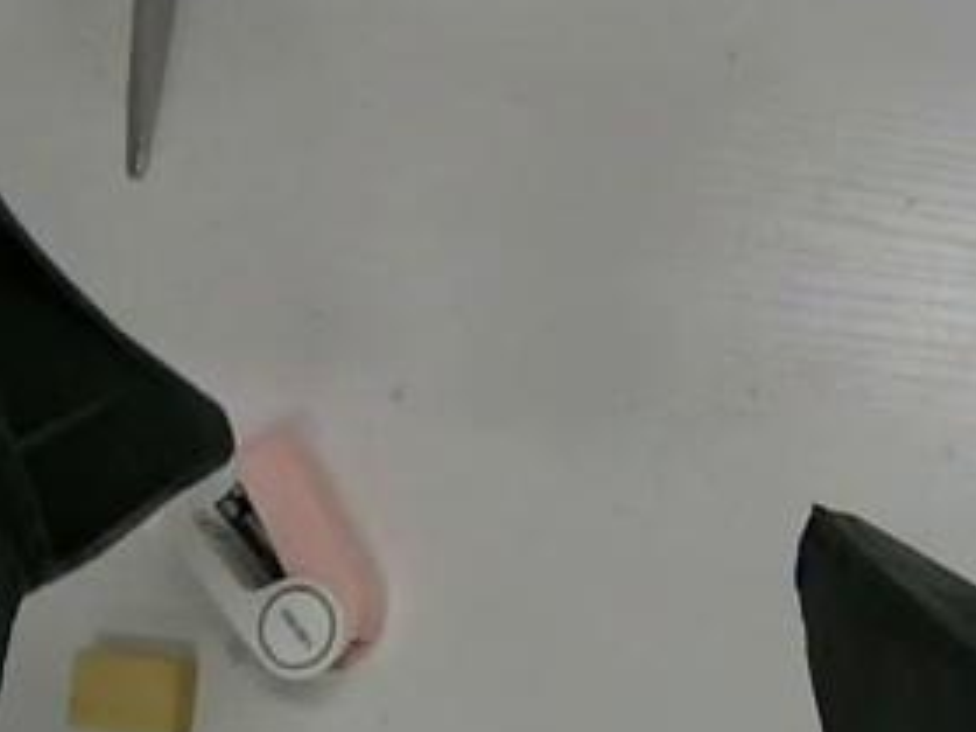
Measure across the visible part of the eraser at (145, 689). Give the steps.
Real span ≈ 3.6 cm
Edge pixels: (70, 681), (195, 695)
Span in pixels = √((195 - 70)² + (695 - 681)²) = 126 px
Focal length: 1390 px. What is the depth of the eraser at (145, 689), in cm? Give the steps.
Distance = focal length · real span / span in pixels = 1390 · 3.6 / 126 = 39.7 cm
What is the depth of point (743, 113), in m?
0.376
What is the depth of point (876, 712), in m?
0.124
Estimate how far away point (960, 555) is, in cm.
33.8
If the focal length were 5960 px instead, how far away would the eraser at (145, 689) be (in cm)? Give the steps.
Distance = focal length · real span / span in pixels = 5960 · 3.6 / 126 = 170.3 cm
